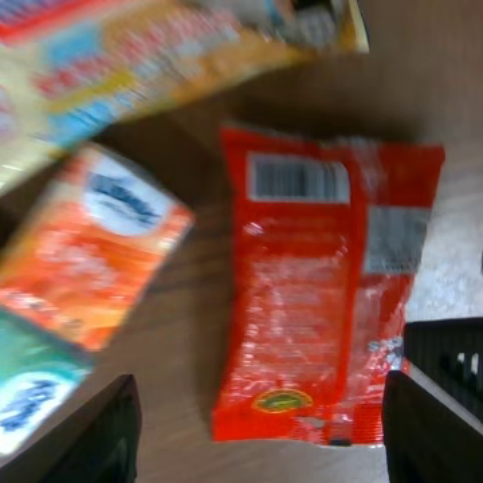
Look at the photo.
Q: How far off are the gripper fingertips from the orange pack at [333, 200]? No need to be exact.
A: 115 mm
